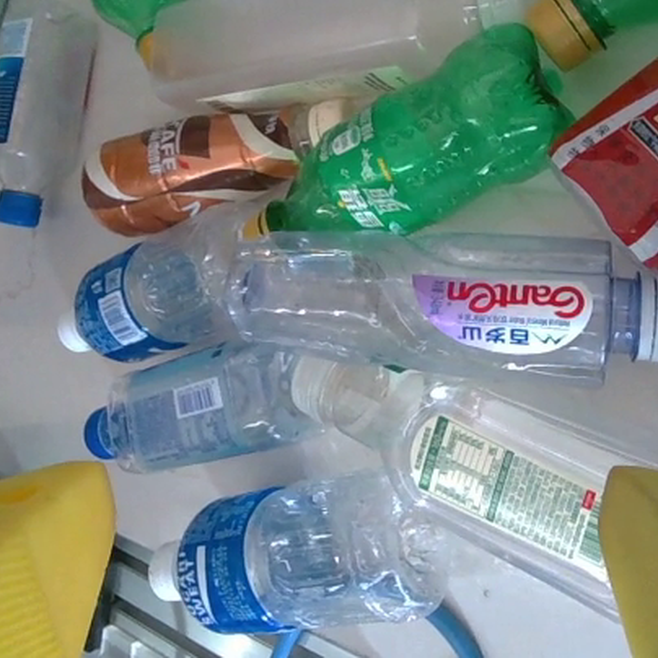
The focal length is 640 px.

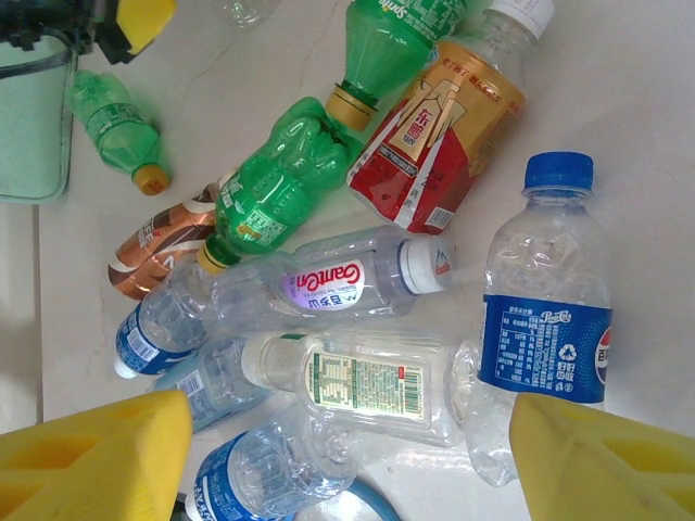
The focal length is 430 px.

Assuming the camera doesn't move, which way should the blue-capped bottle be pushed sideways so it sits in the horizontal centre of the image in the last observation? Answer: left
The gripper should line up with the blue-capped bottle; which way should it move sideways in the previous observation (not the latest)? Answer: left
